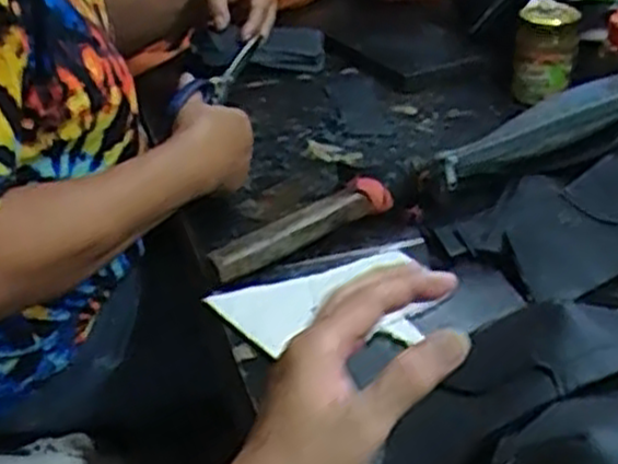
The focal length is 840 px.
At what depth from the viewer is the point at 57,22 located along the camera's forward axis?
639 millimetres

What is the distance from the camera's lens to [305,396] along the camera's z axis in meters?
0.377

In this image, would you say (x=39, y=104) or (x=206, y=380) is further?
(x=206, y=380)

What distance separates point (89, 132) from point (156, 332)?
189 mm

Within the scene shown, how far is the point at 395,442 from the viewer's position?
46.7 centimetres

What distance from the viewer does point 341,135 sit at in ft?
2.779

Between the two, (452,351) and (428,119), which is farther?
(428,119)

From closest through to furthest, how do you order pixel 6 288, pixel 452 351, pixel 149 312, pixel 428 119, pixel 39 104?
pixel 452 351 → pixel 6 288 → pixel 39 104 → pixel 149 312 → pixel 428 119

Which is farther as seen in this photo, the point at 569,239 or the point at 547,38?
the point at 547,38

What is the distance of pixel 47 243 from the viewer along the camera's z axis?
1.914ft

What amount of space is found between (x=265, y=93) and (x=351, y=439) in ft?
2.033

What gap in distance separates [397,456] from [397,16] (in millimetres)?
774

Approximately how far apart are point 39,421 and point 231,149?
13.49 inches

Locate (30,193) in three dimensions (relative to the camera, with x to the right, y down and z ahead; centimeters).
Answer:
(-19.4, -2.7, 58.4)

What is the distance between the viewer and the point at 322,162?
2.668 feet

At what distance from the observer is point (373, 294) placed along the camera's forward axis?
0.405 m

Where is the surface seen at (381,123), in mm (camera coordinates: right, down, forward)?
(73, -111, 861)

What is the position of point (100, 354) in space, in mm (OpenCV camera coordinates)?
(-190, 111, 766)

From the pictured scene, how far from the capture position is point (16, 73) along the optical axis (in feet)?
1.973

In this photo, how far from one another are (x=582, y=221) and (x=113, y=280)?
419 mm

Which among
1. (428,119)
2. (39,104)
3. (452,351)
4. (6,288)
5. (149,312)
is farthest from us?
(428,119)

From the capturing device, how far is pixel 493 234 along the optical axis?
663mm

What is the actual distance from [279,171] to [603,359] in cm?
43.8
